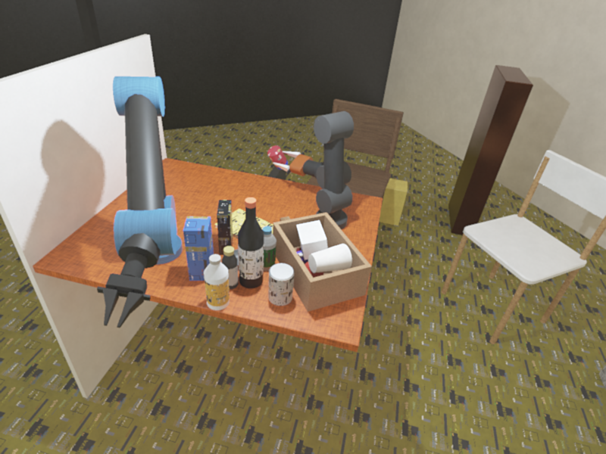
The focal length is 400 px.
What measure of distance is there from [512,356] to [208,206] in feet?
5.423

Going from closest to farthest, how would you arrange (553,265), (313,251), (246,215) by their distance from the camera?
(246,215)
(313,251)
(553,265)

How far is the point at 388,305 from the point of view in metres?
2.230

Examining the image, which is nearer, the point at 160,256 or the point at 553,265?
the point at 160,256

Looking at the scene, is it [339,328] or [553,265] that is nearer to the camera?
[339,328]

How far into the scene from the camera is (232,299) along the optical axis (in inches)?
47.31

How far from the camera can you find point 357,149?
252.0 centimetres

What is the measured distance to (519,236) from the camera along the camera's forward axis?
6.748 ft

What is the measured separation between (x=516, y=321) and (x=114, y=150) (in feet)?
7.099

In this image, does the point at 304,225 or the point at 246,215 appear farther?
the point at 304,225

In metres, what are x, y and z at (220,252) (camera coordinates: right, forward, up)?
(-0.280, 1.353, -0.086)

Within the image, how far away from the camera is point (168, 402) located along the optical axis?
1.684 m

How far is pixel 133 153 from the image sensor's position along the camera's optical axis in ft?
3.206

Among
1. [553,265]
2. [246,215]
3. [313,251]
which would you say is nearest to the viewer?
[246,215]

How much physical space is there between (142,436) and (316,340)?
37.07 inches

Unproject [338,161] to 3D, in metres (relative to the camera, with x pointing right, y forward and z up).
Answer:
(0.126, 1.401, 0.230)

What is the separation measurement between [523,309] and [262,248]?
180.6cm

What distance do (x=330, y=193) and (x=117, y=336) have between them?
1.179m

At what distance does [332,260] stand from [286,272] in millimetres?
146

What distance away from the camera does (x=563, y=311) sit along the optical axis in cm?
228.9

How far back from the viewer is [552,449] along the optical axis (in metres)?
1.641

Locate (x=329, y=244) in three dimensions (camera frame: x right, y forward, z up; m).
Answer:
(0.091, 1.401, -0.062)

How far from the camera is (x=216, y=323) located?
2.042 m
